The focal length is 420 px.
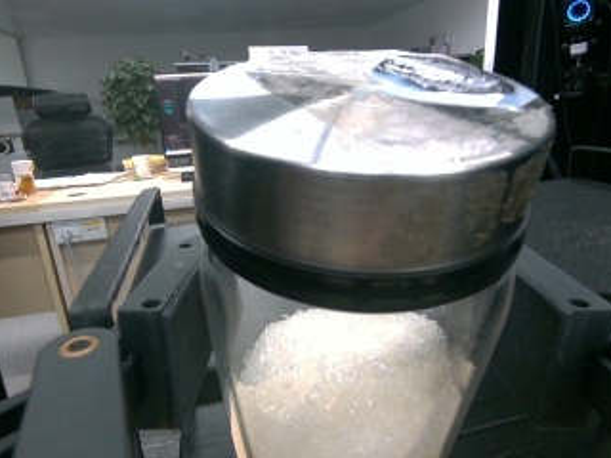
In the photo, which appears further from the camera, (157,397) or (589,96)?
(589,96)

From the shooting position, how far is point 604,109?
1193mm

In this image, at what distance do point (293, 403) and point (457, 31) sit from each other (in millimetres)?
6210

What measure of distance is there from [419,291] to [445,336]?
1.3cm

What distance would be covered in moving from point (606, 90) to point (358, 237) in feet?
4.809

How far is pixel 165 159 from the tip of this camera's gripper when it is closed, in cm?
198.3

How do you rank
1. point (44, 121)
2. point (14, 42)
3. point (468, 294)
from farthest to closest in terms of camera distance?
point (14, 42)
point (44, 121)
point (468, 294)

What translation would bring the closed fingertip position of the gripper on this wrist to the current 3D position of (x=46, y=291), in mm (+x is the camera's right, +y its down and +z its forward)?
(-915, 210, 1335)

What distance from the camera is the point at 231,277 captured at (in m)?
0.064

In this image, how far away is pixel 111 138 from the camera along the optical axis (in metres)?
2.636

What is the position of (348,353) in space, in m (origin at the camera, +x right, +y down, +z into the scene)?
(0.007, 0.019, 0.063)

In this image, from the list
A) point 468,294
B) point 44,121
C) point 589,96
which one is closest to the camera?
point 468,294

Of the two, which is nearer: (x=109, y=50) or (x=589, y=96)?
(x=589, y=96)

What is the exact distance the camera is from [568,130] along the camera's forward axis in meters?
1.287

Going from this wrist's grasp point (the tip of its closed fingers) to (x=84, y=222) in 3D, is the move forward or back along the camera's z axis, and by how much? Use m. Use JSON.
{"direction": "forward", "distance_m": 1.286}

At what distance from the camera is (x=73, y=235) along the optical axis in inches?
55.37

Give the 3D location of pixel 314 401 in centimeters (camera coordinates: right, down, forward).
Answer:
(0.1, 2.9, 6.9)

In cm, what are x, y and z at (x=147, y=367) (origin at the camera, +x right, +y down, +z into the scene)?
(-2.7, 2.4, 7.2)

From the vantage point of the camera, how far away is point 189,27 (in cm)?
478.3

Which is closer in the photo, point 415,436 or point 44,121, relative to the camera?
point 415,436

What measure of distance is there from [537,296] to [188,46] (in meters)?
5.528

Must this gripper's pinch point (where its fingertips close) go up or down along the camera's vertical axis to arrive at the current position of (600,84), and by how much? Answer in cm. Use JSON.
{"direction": "up", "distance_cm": 42.4}

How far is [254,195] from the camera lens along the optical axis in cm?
5.5

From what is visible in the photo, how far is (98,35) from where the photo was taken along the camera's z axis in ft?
15.299

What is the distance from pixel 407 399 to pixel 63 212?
5.047ft

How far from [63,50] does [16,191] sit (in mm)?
3973

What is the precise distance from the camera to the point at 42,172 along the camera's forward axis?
95.22 inches
